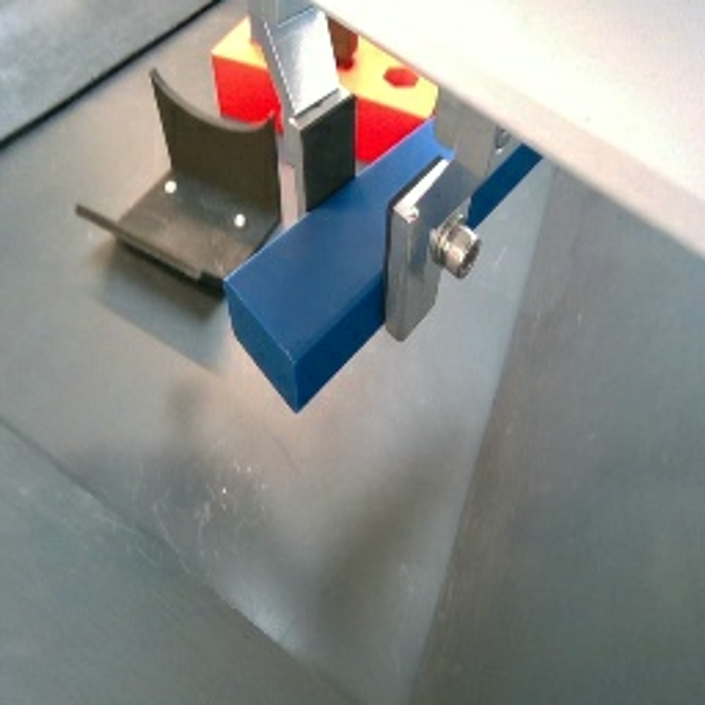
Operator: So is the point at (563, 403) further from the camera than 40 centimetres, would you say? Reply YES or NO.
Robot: NO
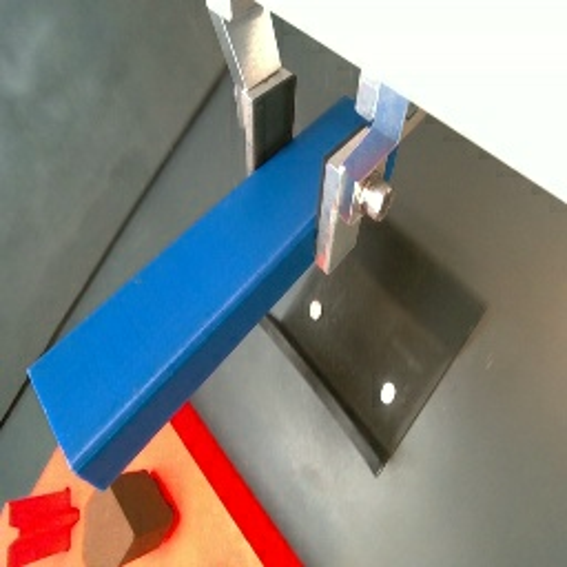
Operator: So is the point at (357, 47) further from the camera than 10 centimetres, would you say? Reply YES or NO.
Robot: NO
